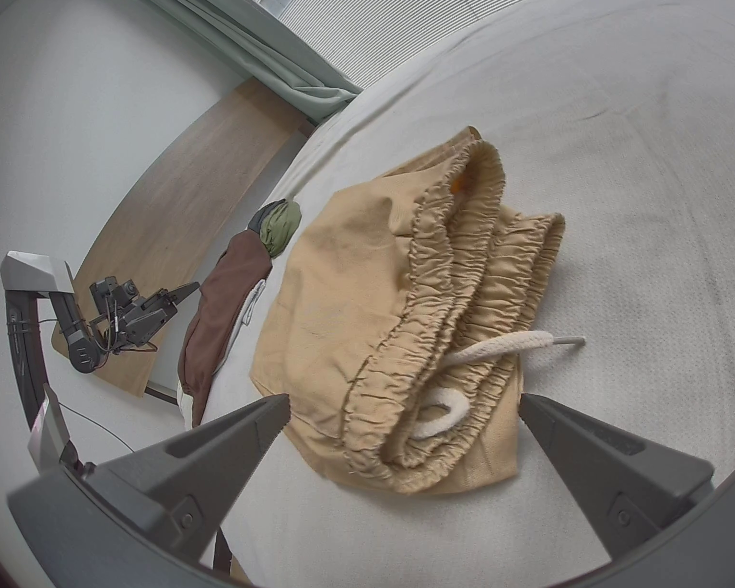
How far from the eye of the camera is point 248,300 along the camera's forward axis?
44.0 centimetres

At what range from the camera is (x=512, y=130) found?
0.164 m

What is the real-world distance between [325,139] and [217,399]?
0.847 meters

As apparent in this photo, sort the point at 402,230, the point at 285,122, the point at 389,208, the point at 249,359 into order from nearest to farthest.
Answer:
the point at 402,230
the point at 389,208
the point at 249,359
the point at 285,122

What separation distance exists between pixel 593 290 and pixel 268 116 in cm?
144.5

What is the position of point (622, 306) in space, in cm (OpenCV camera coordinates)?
(10.6, 0.8, 7.2)

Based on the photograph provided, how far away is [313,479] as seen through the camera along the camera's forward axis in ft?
0.525

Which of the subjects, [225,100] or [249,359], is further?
[225,100]

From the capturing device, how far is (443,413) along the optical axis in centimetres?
9.0

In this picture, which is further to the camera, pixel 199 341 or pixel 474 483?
pixel 199 341

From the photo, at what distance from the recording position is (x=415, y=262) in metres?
0.114

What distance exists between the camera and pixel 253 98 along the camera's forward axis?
0.990 meters

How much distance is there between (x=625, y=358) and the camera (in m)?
0.065

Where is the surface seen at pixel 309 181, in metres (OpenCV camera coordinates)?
(-0.153, -0.280, 0.591)

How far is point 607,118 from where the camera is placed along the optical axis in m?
0.097

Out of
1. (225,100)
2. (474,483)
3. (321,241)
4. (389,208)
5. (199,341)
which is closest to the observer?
(474,483)

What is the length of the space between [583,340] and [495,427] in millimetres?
53

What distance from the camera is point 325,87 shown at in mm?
979

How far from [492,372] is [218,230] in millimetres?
1075

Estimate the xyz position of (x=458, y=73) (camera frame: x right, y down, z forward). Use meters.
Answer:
(0.146, -0.381, 0.314)

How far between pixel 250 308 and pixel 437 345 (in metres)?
0.418

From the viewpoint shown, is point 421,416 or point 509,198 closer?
point 421,416

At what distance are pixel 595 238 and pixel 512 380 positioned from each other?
0.270 ft
